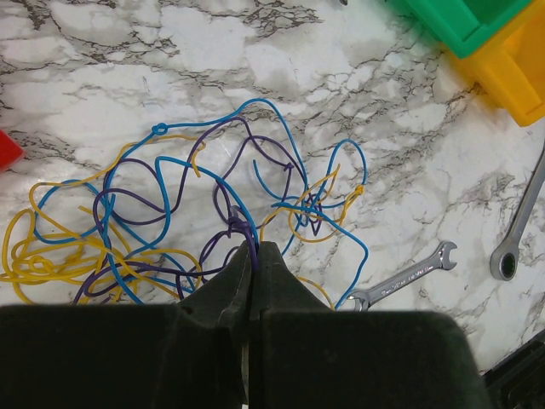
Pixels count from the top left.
closer one (the spot at [370, 53], the spot at [25, 66]): spot at [25, 66]
closer one (the spot at [463, 204], the spot at [301, 273]): spot at [301, 273]
closer one (the spot at [472, 188], the spot at [118, 279]): spot at [118, 279]
point-to-point distance the spot at [463, 204]–the spot at [25, 66] (inches): 15
the spot at [370, 53]–the spot at [333, 75] distance (inches): 2
